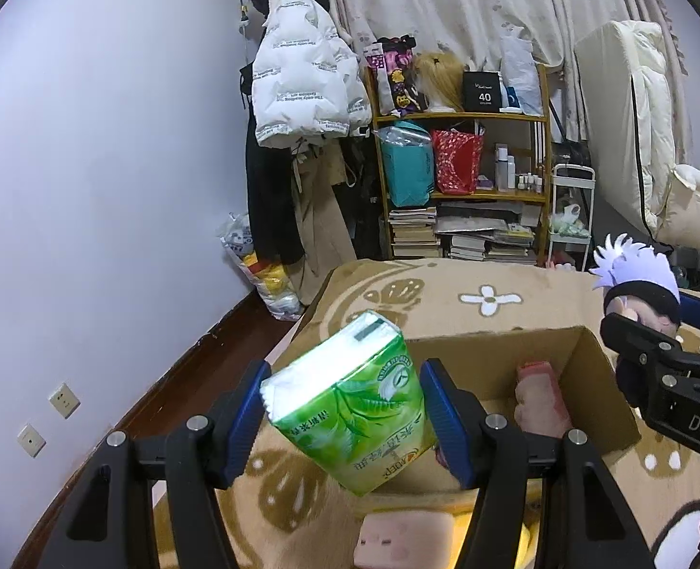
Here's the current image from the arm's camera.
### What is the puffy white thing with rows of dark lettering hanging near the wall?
It is a padded winter jacket.

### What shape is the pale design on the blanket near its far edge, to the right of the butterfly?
It is shaped like a flower with four petals.

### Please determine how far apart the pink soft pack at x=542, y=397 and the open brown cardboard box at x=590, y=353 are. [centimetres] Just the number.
7.0

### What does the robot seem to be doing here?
Moving a tissue pack with the gripper

